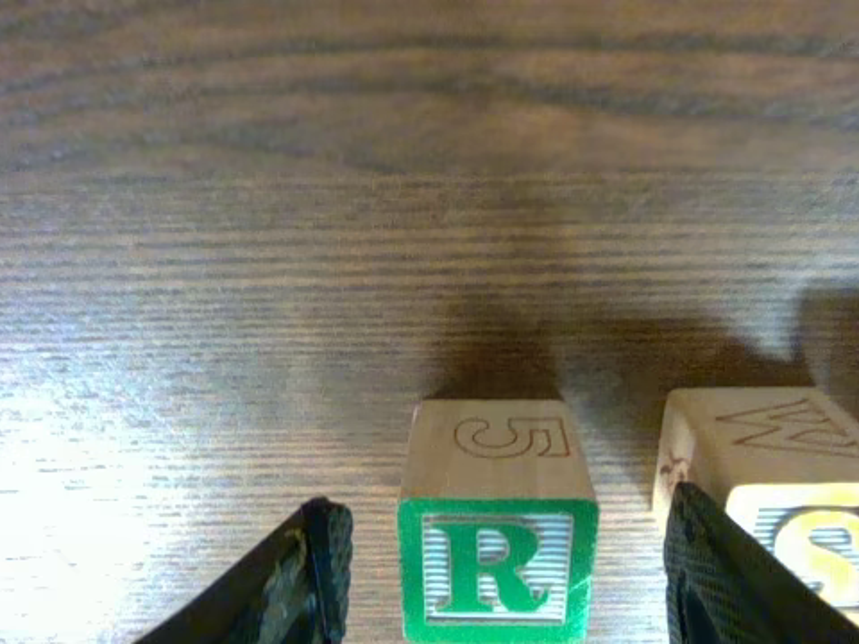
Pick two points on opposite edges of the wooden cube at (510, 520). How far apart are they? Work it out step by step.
Real size ≈ 3.0 cm
Edges: (398, 520), (596, 520)
Apparent size = 596 − 398 = 198 px
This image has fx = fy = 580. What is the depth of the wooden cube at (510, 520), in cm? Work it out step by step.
Distance = focal length × real size / apparent size = 580 × 3.0 / 198 = 8.8 cm
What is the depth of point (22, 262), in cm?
10.4
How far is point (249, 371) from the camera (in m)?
0.112
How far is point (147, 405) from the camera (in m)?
0.115
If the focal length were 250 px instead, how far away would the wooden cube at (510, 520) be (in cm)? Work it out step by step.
Distance = focal length × real size / apparent size = 250 × 3.0 / 198 = 3.8 cm
